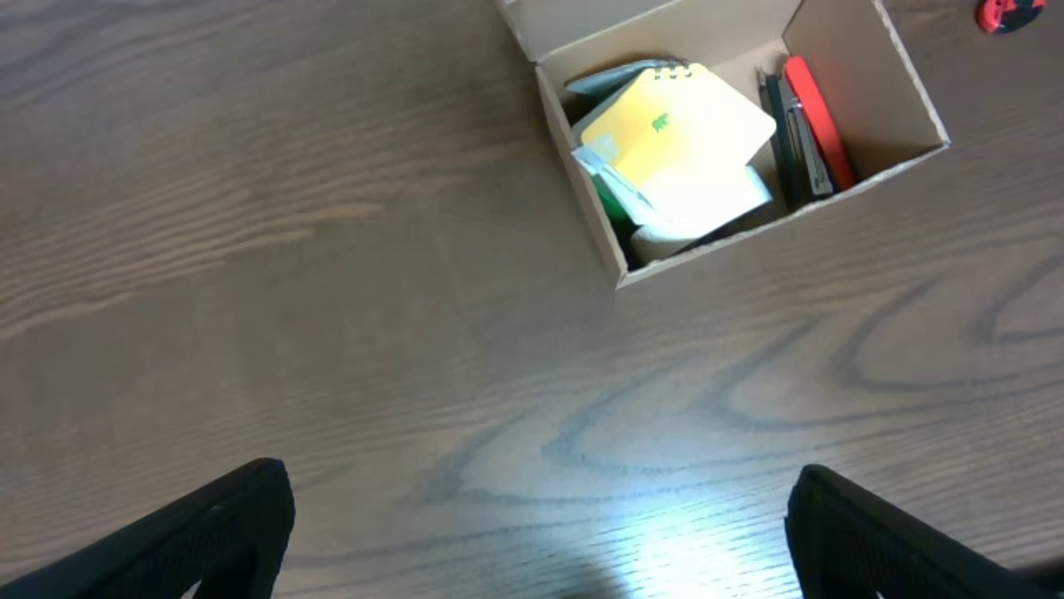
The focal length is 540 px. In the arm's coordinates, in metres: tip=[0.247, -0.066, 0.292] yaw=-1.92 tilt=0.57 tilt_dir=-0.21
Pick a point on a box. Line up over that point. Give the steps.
Box: at (582, 35)
Where the gripper would land: (570, 391)
Error right in the image ~ 0.009 m
Error up in the image ~ 0.211 m
Image right, in the arm's axes = (cos(yaw), sin(yaw)) = (cos(-1.92), sin(-1.92)) = (-0.342, -0.940)
Image up, in the arm's axes = (-sin(yaw), cos(yaw)) = (0.940, -0.342)
Move = error right * image right + error up * image up = 0.009 * (-0.342, -0.940) + 0.211 * (0.940, -0.342) = (0.195, -0.081) m
Target = tip + move = (0.247, -0.066) + (0.195, -0.081) = (0.442, -0.147) m
Length of the move = sqrt(0.195**2 + (-0.081)**2) = 0.211 m
Lined up to begin with (within 0.02 m)? 0.211 >= 0.02, so no
